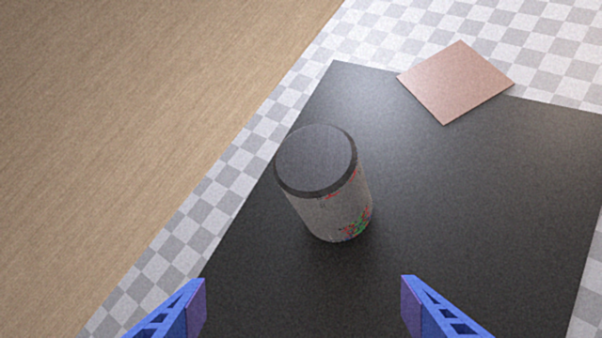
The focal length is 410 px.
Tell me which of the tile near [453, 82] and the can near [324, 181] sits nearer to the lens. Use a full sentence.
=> Out of the tile near [453, 82] and the can near [324, 181], closest to the camera is the can.
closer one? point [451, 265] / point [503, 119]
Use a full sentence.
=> Point [451, 265] and point [503, 119] differ in depth, and the closer of them is point [451, 265].
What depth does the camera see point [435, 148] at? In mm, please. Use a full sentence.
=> The distance from the camera to point [435, 148] is 438 millimeters.
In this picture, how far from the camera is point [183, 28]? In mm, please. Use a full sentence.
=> In this image, the depth of point [183, 28] is roughly 1819 millimeters.
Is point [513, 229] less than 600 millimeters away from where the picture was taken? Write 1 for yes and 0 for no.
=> 1
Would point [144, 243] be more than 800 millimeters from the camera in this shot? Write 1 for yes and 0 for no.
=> 1
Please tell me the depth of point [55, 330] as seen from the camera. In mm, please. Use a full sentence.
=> The camera sees point [55, 330] at a depth of 1217 millimeters.
